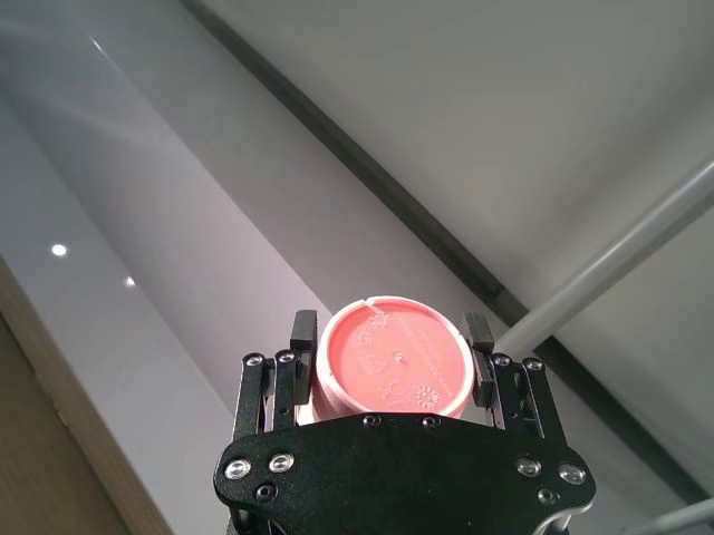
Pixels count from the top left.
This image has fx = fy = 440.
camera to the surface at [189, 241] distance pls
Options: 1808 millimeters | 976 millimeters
976 millimeters
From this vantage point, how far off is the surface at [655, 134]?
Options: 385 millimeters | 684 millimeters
684 millimeters
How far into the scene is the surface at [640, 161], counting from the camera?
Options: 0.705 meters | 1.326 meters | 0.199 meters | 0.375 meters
0.705 meters
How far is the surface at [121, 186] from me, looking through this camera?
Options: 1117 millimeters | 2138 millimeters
1117 millimeters
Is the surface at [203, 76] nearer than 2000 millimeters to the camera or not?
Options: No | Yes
Yes
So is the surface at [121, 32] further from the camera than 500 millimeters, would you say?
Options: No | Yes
Yes
